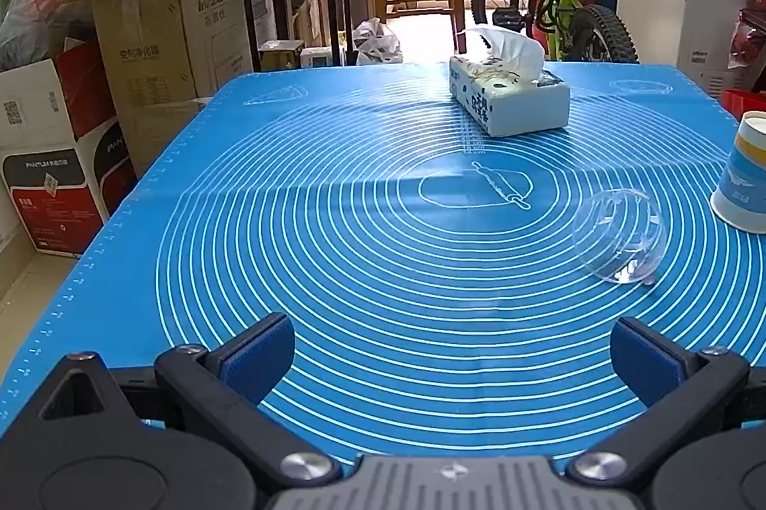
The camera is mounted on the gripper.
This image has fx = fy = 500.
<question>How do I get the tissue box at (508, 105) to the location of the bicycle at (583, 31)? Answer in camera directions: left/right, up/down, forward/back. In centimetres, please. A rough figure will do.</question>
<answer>right 22 / up 26 / forward 51</answer>
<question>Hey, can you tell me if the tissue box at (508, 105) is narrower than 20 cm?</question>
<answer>yes</answer>
